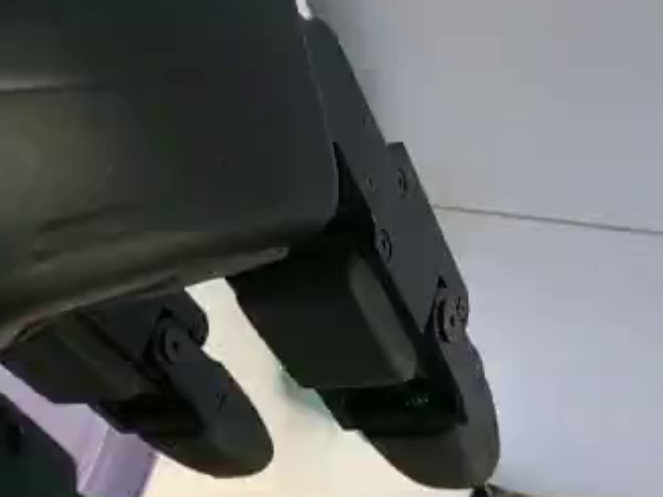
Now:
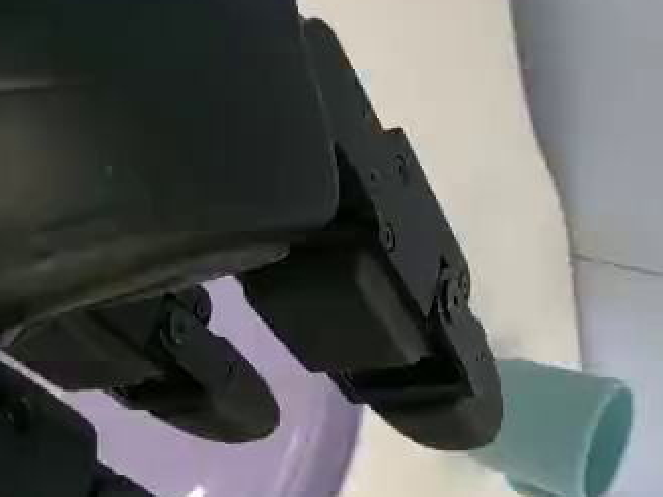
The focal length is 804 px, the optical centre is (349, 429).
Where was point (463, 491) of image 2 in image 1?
[316, 449]
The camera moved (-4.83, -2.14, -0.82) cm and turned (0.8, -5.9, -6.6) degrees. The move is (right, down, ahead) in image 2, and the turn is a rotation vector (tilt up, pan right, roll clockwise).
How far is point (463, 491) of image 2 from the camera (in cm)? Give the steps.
Match in image 1: (316, 449)
Lens distortion: small
Corrected for the turn = (316, 449) rotated by (-0.8, 5.9, 6.6) degrees = (396, 461)
Parallax in x = 396 − 463 = -67 px
Pixels from centre = 396 − 349 = 47 px
Depth = (focal length × move right − pixels from centre × move ahead) ÷ parallax = (804 × (-4.83) − 47 × (-0.82)) ÷ (-67) = (-3883.32 − (-38.54)) ÷ (-67) = -3844.78 ÷ (-67) = 57.4 cm
